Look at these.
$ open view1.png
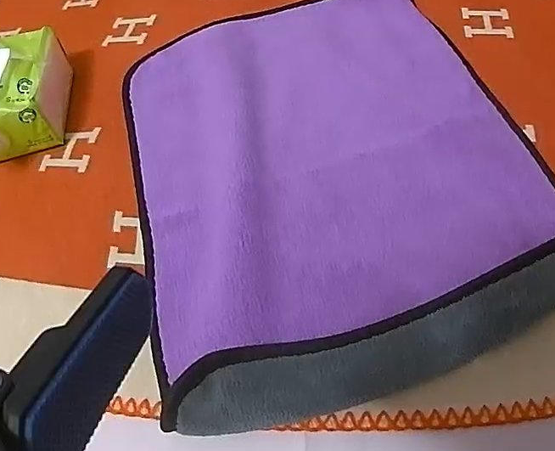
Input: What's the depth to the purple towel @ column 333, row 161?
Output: It's 14.3 inches away.
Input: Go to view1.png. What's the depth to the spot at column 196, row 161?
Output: The depth is 14.8 inches.
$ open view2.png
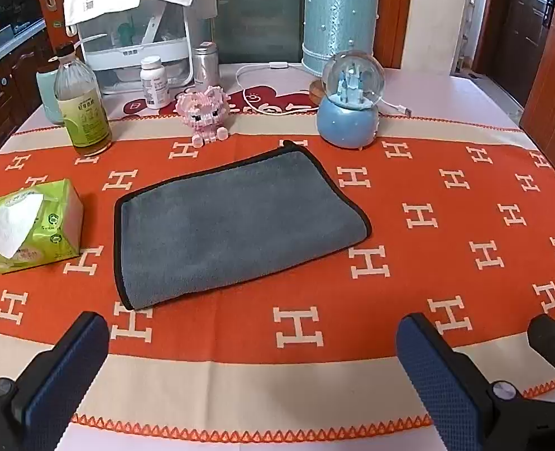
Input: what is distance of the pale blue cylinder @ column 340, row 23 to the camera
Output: Roughly 19.4 inches from the viewpoint.
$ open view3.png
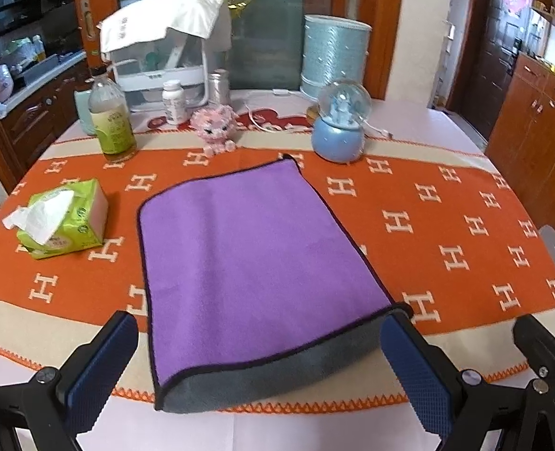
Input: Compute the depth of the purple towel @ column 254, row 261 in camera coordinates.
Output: It's about 14.2 inches away.
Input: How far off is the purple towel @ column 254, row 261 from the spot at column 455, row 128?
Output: Just about 29.8 inches.
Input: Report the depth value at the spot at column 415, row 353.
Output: The camera is 3.3 inches from the spot at column 415, row 353.
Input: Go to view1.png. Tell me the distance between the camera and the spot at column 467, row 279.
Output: About 12.0 inches from the camera.
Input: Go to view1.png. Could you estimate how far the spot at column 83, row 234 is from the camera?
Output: Roughly 14.4 inches.
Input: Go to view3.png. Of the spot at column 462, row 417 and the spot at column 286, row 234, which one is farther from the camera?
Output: Probably the spot at column 286, row 234.
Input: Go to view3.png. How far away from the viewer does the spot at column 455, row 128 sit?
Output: The camera is 28.4 inches from the spot at column 455, row 128.
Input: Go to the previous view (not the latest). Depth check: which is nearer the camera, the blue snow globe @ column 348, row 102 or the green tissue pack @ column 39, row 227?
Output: Closer: the green tissue pack
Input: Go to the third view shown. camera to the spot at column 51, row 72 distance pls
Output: Maybe 45.7 inches.
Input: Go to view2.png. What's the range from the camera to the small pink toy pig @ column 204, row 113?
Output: Around 19.8 inches.
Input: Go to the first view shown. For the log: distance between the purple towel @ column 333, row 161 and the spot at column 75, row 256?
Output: approx 7.8 inches
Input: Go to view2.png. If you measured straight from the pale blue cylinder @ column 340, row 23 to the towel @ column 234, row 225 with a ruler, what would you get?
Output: Approximately 14.9 inches.
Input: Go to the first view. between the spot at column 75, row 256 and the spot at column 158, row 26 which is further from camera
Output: My answer is the spot at column 158, row 26.
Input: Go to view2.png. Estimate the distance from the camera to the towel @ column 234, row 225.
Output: That's 15.8 inches.
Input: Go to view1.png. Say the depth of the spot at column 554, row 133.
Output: About 13.9 inches from the camera.
